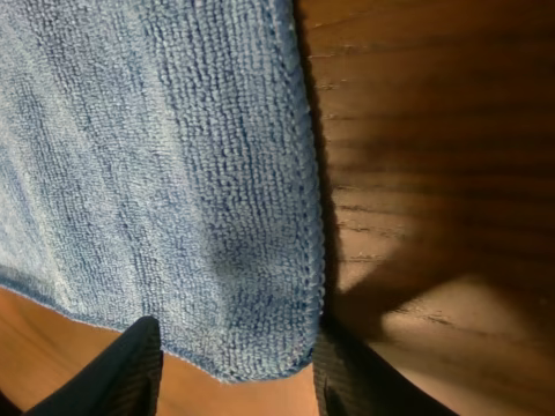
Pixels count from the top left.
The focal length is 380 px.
> How big is the sideways gap from the hand to the cloth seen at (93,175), and which way? Use a full sentence.
The lateral shift required before the jaws line up with the cloth is 46 mm to the left.
